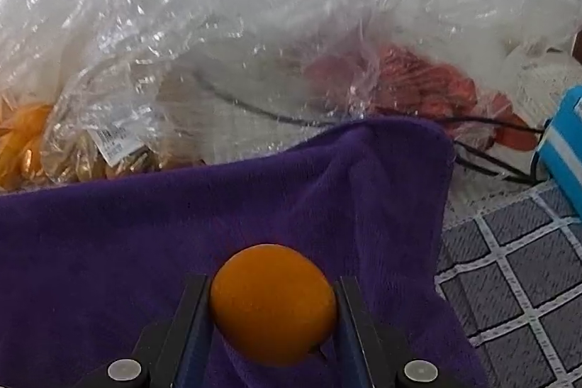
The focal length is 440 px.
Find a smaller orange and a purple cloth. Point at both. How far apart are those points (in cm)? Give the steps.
Smaller orange: pixel (270, 301), depth: about 10.2 cm
Purple cloth: pixel (25, 291), depth: about 22.2 cm
Difference in the image plane: about 14.9 cm
Depth difference = 22.2 - 10.2 = 12.0 cm
Straight-line distance = sqrt(difference in the image plane^2 + depth difference^2) = sqrt(14.9^2 + 12.0^2) = 19.1 cm
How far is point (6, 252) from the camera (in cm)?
23.7
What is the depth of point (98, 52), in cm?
25.5
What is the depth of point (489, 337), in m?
0.180
